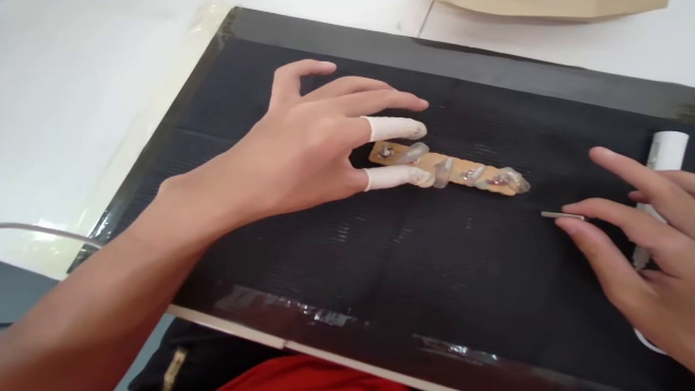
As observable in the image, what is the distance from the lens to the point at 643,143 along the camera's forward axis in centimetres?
23.9

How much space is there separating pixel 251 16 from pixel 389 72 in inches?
6.02

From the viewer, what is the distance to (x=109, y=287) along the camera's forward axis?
0.624 ft

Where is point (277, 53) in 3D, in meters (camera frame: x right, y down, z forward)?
(-0.063, -0.167, 0.277)

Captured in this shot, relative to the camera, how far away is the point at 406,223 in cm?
25.9

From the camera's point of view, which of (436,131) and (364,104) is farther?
(436,131)

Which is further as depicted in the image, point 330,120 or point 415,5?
point 415,5

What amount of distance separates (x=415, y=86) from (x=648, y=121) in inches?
7.33

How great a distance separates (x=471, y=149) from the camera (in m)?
0.255

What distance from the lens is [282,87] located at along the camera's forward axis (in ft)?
0.645

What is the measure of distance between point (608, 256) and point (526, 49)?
0.216 m

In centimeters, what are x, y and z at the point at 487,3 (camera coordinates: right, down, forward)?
(12.4, -22.5, 25.5)

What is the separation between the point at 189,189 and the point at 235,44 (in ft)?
0.665

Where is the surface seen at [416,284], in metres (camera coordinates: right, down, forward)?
(0.050, 0.081, 0.256)

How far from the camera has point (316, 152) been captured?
16.9cm

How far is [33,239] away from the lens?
1.002 feet

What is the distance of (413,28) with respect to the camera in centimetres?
26.6

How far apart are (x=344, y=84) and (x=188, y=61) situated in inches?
7.40

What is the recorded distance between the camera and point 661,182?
0.561ft

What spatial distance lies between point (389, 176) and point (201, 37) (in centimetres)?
25.4
